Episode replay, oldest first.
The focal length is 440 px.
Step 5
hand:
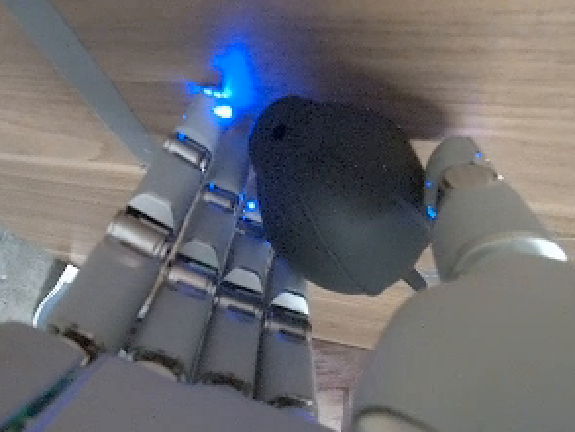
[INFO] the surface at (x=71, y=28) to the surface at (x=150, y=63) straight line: 2.5 cm.
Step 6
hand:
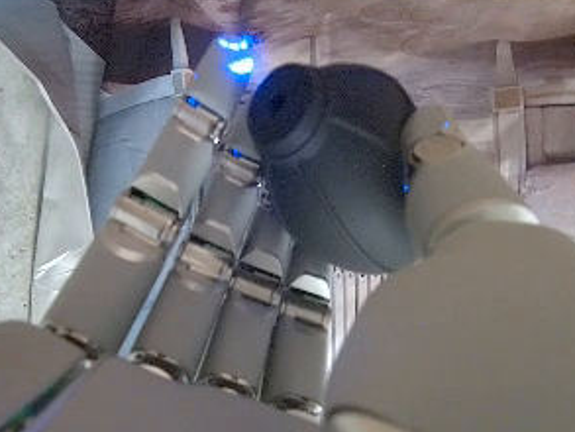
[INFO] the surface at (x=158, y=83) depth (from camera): 52.8 cm.
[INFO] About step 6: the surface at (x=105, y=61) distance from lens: 55.7 cm.
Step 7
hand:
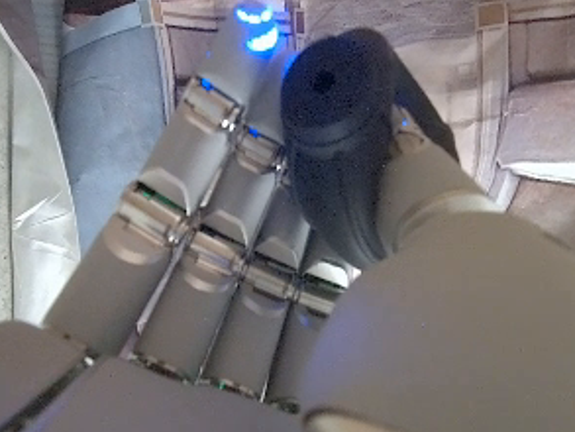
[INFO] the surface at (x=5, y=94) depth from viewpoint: 52.9 cm.
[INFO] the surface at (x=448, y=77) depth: 45.0 cm.
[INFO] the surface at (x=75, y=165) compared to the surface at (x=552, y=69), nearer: The surface at (x=552, y=69).
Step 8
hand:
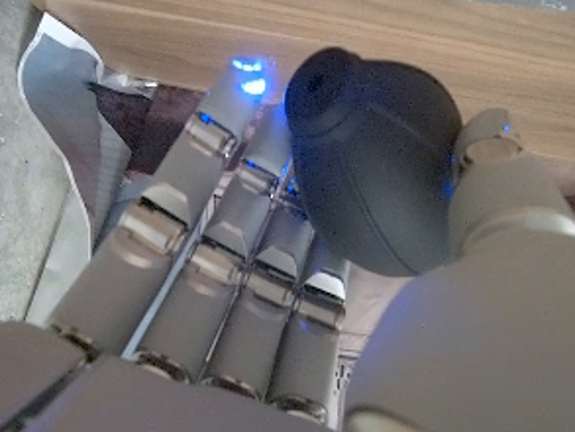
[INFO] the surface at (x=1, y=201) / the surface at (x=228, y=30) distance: 29.8 cm.
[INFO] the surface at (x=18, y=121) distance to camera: 47.5 cm.
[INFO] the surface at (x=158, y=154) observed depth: 55.5 cm.
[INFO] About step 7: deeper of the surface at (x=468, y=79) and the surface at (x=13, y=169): The surface at (x=13, y=169).
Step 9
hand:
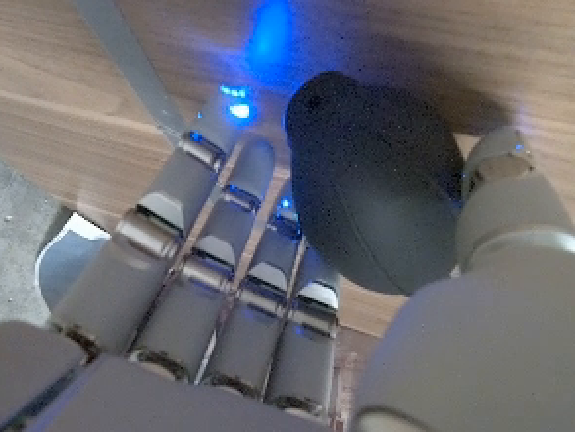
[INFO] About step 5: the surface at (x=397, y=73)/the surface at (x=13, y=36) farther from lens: The surface at (x=13, y=36).
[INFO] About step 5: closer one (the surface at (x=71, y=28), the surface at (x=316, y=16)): The surface at (x=316, y=16).
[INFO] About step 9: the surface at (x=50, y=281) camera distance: 46.1 cm.
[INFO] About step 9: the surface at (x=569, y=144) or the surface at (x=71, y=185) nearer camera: The surface at (x=569, y=144).
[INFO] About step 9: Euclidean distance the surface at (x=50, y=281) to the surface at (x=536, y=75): 47.9 cm.
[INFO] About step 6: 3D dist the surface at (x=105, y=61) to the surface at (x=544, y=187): 50.7 cm.
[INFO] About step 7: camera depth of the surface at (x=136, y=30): 50.3 cm.
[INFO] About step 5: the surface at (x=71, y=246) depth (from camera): 38.9 cm.
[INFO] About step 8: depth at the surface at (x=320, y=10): 33.1 cm.
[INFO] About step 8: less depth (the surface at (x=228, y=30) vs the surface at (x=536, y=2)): The surface at (x=536, y=2).
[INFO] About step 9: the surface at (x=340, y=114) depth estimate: 11.7 cm.
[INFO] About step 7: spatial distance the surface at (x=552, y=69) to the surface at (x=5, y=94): 58.7 cm.
